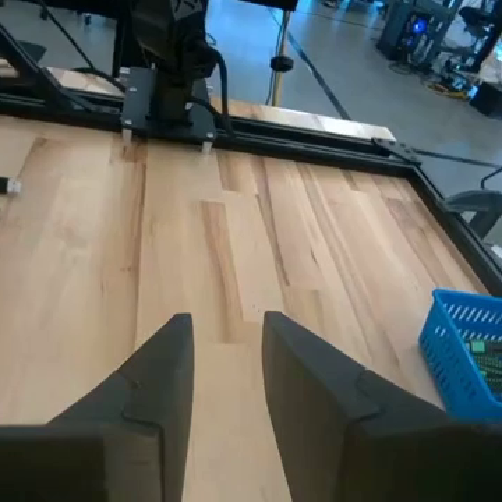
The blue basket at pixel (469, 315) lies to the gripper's right.
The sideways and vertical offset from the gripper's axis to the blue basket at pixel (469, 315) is 24cm right and 13cm down.
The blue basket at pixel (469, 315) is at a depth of 40cm.
